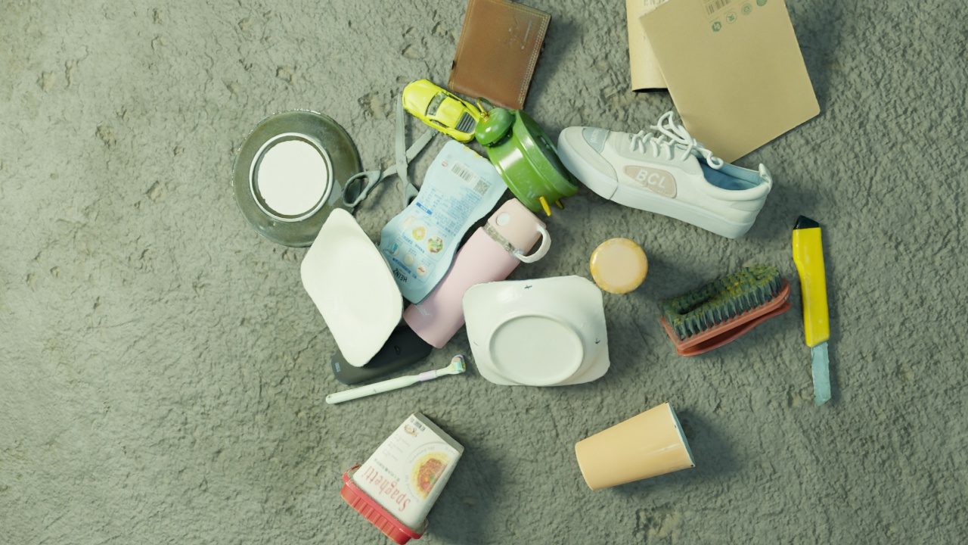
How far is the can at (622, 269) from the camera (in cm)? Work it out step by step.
Opposite edges: (589, 265), (648, 265)
Real size across the view ≈ 6.6 cm
Size in the image = 648 - 589 = 59 px
Focal length ≈ 690 px
Depth = focal length * real size / size in the image = 690 * 6.6 / 59 = 77.2 cm
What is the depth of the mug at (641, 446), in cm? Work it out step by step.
Opposite edges: (579, 469), (683, 432)
Real size across the view ≈ 12.9 cm
Size in the image = sqrt((683 - 579)^2 + (469 - 432)^2) = 110 px
Depth = focal length * real size / size in the image = 690 * 12.9 / 110 = 80.9 cm
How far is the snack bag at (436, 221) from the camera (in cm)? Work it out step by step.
Opposite edges: (485, 158), (395, 281)
Real size across the view ≈ 18.4 cm
Size in the image = sqrt((485 - 395)^2 + (281 - 158)^2) = 152 px
Depth = focal length * real size / size in the image = 690 * 18.4 / 152 = 83.5 cm
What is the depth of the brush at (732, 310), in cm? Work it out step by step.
Opposite edges: (668, 334), (788, 281)
Real size across the view ≈ 15.1 cm
Size in the image = sqrt((788 - 668)^2 + (334 - 281)^2) = 131 px
Depth = focal length * real size / size in the image = 690 * 15.1 / 131 = 79.5 cm
